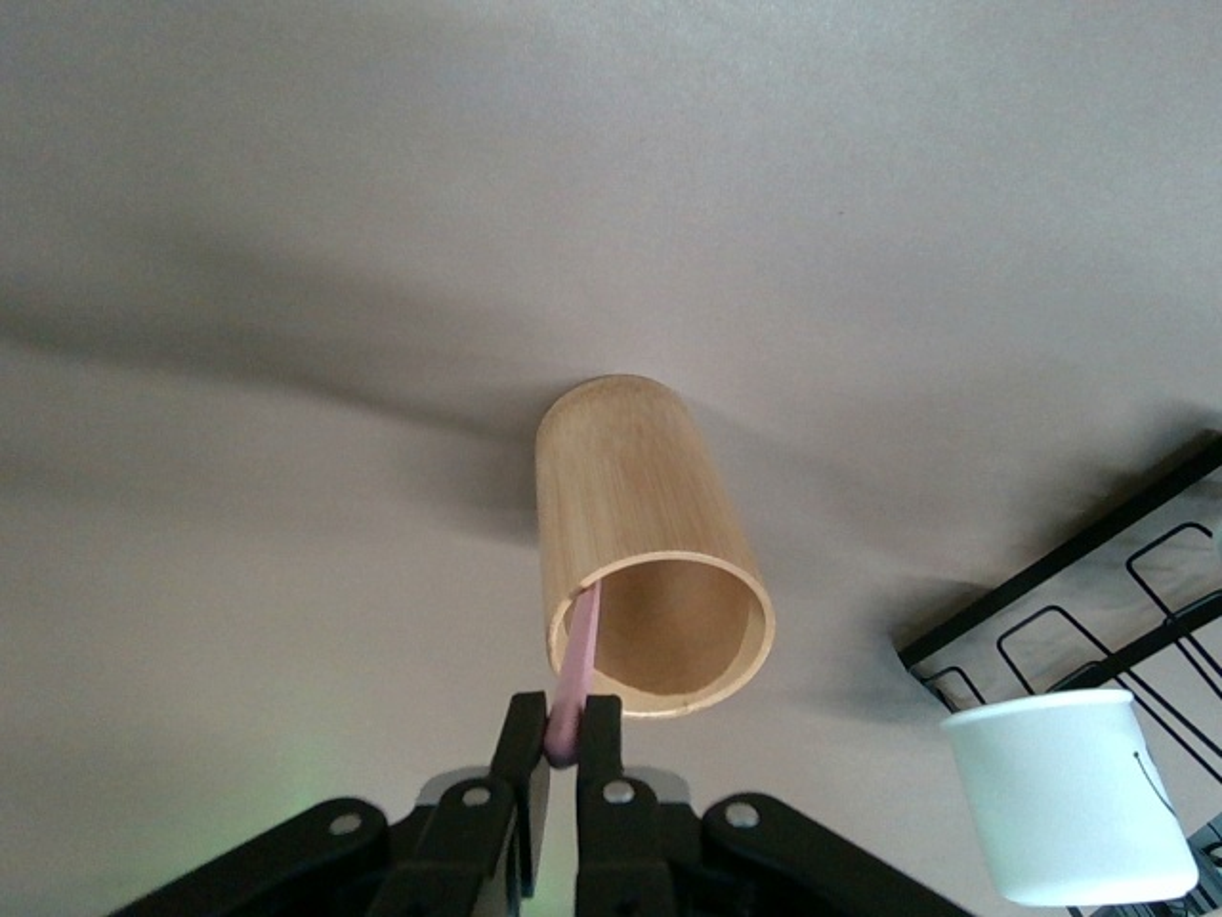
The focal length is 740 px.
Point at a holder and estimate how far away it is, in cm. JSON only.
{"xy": [640, 543], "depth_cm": 23.4}
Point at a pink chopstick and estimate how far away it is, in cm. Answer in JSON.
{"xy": [575, 658], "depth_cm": 18.1}
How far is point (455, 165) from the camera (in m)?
0.279
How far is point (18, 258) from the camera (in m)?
0.279
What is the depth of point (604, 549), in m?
0.237
